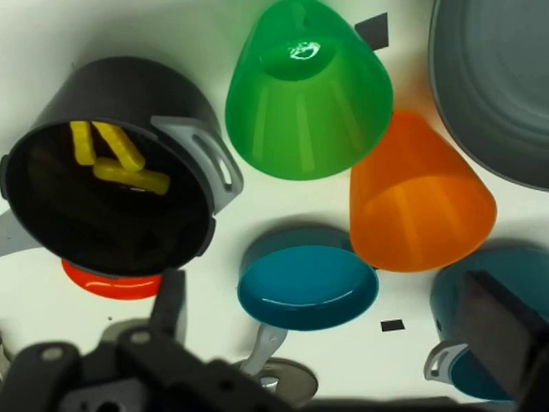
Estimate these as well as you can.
Taking depth into account, the spot at (x=31, y=170) and the pot located at (x=132, y=88) are 8 cm apart.
The real-world distance between the spot at (x=67, y=257) and the spot at (x=237, y=117) is approximately 13 cm.
For the pot located at (x=132, y=88) versus the spot at (x=530, y=119), the deeper object is the spot at (x=530, y=119).
